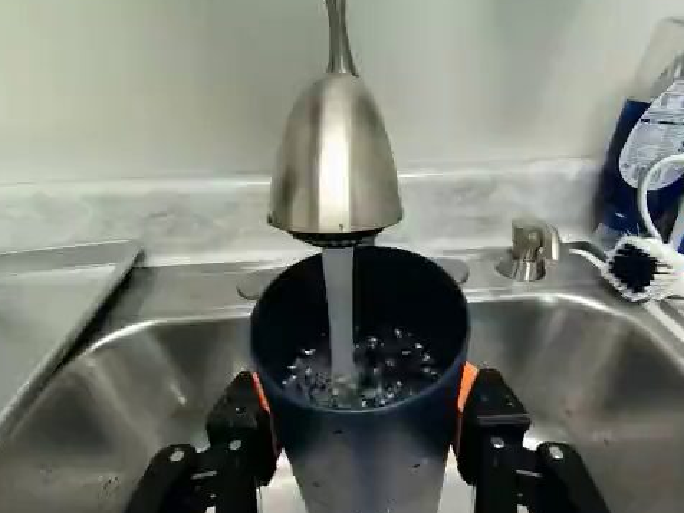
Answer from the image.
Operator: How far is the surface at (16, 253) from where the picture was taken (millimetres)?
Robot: 449 millimetres
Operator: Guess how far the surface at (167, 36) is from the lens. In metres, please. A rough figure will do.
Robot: 0.37 metres
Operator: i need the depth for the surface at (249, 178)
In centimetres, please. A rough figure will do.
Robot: 43 centimetres
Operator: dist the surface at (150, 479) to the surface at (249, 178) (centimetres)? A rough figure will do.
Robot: 36 centimetres
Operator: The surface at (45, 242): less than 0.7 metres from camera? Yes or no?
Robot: yes
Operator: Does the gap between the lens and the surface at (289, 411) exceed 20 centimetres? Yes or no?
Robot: no
